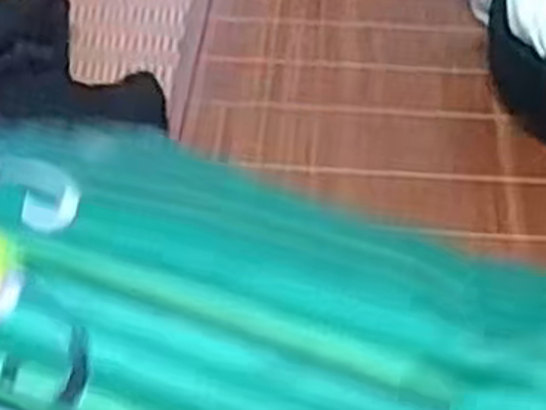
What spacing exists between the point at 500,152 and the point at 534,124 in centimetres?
4.1

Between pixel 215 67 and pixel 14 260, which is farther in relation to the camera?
pixel 215 67

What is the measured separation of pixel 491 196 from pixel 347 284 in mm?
426

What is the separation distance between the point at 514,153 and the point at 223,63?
260mm

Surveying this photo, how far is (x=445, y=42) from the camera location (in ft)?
2.942

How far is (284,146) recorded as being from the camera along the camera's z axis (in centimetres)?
78.2

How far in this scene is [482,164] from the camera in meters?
0.767

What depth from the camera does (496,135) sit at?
0.795m

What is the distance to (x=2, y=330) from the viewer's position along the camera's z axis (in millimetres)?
302

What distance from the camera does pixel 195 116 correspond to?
808 mm

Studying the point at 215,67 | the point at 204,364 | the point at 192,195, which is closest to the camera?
the point at 204,364

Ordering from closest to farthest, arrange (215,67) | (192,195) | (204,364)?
(204,364), (192,195), (215,67)

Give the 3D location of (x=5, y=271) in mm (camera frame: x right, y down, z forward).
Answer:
(-84, 21, 313)

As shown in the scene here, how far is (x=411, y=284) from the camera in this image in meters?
0.340

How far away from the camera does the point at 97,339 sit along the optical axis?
0.307m

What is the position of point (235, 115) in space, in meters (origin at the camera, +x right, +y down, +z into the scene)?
(-0.030, -0.071, 0.813)

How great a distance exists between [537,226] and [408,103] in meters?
0.176

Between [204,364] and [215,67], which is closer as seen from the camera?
[204,364]

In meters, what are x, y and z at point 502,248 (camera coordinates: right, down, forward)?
(0.156, 0.030, 0.684)

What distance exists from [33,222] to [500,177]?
493mm

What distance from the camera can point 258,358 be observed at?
1.028ft

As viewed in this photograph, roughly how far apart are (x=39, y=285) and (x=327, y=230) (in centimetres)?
10.4
